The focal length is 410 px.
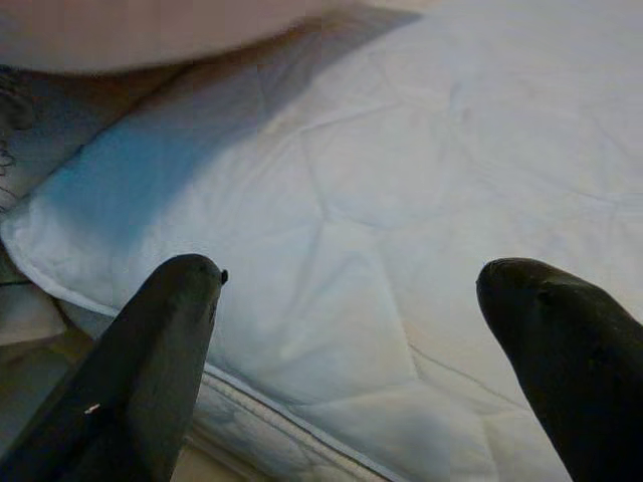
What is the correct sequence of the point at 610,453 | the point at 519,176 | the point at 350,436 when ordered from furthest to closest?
the point at 519,176 → the point at 350,436 → the point at 610,453

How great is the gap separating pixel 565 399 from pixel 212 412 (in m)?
0.25

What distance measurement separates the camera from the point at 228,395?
0.810 ft

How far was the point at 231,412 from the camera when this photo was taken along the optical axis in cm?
25.9

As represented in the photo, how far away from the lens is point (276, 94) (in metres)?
0.33

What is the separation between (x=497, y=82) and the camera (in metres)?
0.33

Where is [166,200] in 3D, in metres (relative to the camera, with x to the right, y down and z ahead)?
(-0.104, -0.026, 0.276)

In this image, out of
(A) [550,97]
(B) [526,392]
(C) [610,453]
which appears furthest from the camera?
(A) [550,97]

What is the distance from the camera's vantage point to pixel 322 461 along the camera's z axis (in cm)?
23.6

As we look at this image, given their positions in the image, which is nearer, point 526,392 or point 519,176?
point 526,392

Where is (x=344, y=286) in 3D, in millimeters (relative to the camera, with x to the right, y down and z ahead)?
(13, 26, 227)

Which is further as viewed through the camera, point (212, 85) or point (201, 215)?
point (212, 85)

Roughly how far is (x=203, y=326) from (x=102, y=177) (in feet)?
0.82

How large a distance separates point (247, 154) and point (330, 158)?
0.06m

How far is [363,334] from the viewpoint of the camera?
0.21 m

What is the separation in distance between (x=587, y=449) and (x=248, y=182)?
0.24 metres

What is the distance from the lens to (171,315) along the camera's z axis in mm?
74

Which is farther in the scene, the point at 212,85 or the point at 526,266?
the point at 212,85

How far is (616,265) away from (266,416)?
21.0 cm

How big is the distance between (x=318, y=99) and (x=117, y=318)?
283 mm

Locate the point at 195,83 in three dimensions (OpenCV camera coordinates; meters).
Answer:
(-0.106, -0.132, 0.347)

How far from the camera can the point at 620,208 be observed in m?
0.24

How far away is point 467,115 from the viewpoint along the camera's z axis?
0.30 metres
